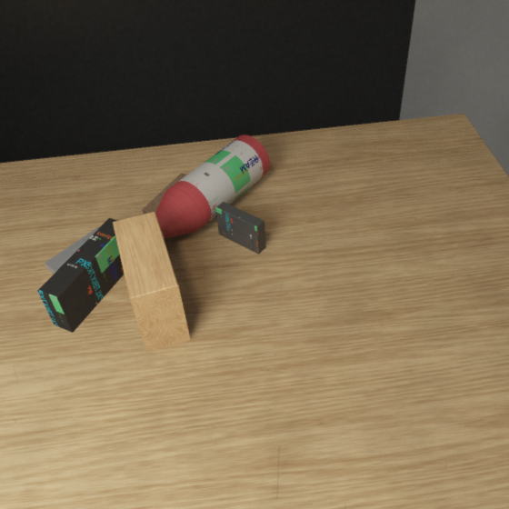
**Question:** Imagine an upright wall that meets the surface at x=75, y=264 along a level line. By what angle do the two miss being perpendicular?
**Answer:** 0°

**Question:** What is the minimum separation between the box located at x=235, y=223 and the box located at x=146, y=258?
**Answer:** 0.074 meters

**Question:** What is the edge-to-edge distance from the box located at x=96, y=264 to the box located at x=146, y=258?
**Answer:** 0.007 meters

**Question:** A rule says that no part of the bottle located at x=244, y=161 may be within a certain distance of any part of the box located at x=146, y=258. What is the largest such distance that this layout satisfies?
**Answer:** 0.009 meters

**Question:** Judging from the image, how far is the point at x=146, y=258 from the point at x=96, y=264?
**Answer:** 0.079 meters

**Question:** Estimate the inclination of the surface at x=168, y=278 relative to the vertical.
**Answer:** 90°

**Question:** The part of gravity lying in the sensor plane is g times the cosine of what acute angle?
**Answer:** 45°

